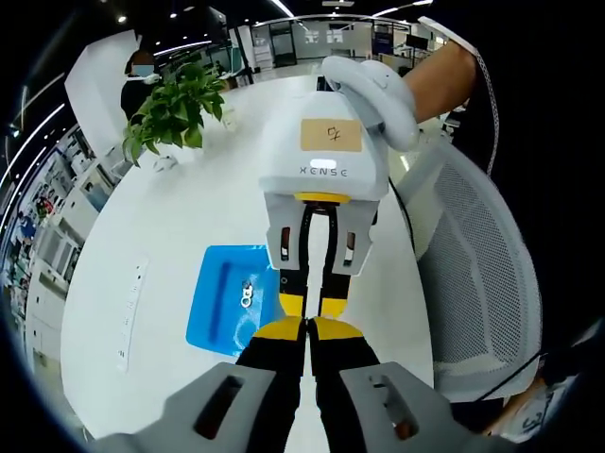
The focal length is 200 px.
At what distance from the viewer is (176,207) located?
0.467 m

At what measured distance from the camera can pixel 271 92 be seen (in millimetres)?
1033

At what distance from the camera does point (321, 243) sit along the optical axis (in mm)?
350

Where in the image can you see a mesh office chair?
(482,284)

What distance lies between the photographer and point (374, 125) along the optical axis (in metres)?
0.081

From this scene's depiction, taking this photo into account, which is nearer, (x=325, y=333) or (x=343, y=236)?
(x=325, y=333)

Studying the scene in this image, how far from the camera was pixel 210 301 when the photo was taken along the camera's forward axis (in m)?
0.286

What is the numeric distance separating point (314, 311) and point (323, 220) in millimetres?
174

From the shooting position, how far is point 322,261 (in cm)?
32.8

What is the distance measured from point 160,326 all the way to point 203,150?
0.614 metres

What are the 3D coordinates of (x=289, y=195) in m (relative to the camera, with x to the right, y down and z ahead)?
(-0.012, -0.023, 0.143)

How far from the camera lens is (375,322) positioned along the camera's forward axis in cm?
25.8

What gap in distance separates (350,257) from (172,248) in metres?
0.411

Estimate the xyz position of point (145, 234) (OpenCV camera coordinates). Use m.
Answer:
(-0.447, 0.020, 0.421)

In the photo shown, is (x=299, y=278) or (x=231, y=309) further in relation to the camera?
(x=231, y=309)

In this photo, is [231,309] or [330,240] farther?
[231,309]

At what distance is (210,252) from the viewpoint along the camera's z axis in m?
0.305

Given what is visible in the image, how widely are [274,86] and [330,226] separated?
1410 millimetres
